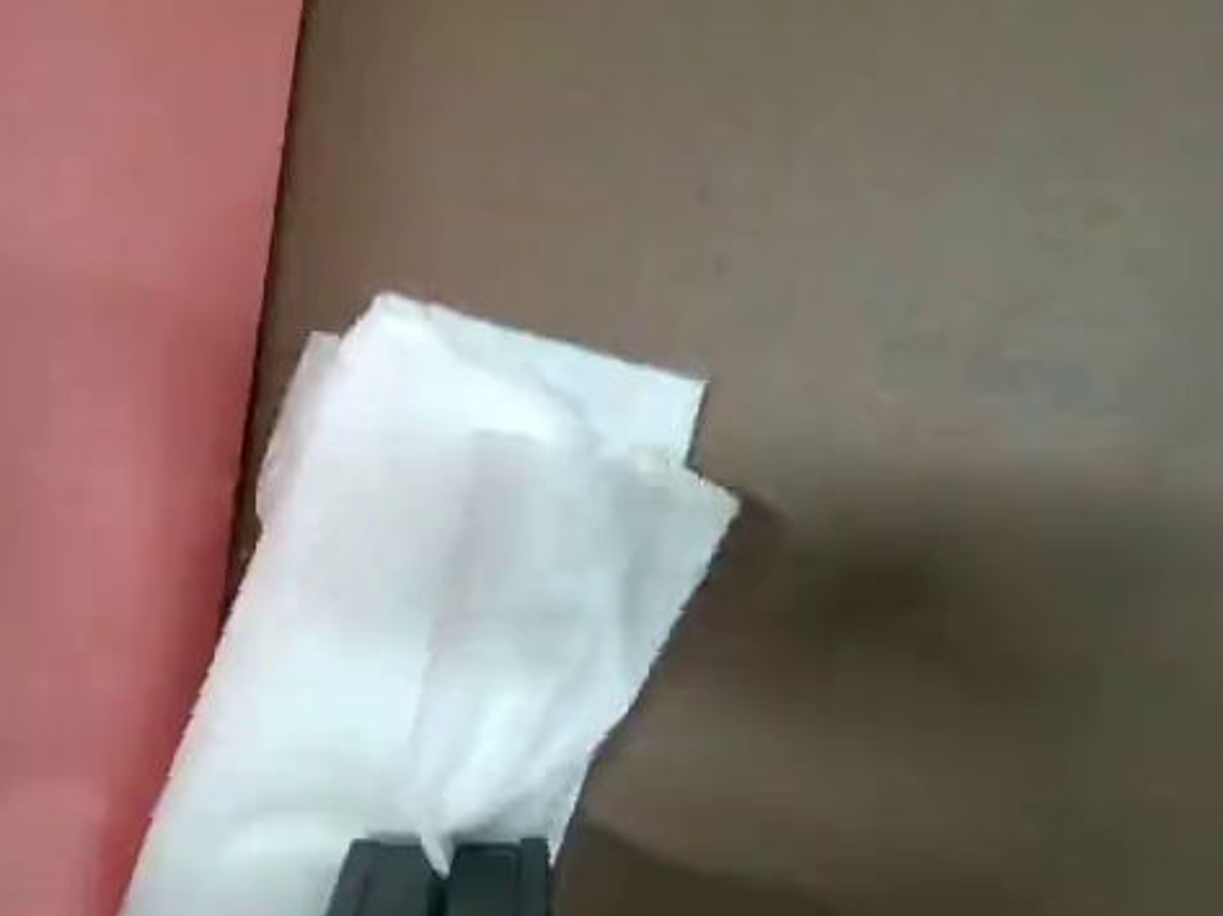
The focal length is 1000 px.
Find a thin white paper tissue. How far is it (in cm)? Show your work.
Pixel: (489, 542)
Opposite edges: (222, 634), (591, 754)
Span in the image = √((591 - 222)² + (754 - 634)²) = 388 px
True span ≈ 6.6 cm
Distance from the camera = focal length × true span / span in the image = 1000 × 6.6 / 388 = 17.0 cm
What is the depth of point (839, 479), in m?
0.163
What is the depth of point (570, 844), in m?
0.190
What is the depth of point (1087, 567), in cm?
15.1
